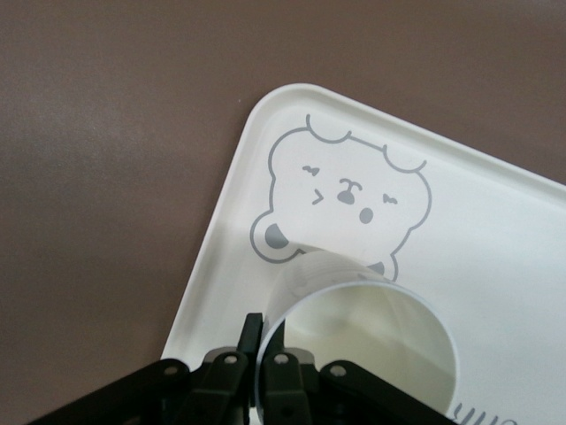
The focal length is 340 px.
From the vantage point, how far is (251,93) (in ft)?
0.674

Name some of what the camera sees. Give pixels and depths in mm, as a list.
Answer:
- upright white cup (357, 341): 202 mm

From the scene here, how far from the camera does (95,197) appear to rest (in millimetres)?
202

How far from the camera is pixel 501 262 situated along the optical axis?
21.5cm

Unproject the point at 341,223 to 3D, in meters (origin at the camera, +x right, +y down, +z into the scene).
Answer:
(0.034, 0.004, 0.208)

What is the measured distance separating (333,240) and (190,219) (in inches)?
3.43

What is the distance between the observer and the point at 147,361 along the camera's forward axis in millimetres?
206

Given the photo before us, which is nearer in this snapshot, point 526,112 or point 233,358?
point 233,358

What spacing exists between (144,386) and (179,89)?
0.533 ft

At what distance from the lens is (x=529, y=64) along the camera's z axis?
0.705 ft

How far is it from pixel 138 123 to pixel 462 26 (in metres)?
0.207

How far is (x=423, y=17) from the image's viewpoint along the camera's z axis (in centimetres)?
21.0

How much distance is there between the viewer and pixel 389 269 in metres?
0.211

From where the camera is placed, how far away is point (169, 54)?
20.2 cm

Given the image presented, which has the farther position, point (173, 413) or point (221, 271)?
point (221, 271)

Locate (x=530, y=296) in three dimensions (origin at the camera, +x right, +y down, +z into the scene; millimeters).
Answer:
(156, 51, 217)

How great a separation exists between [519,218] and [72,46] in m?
0.291
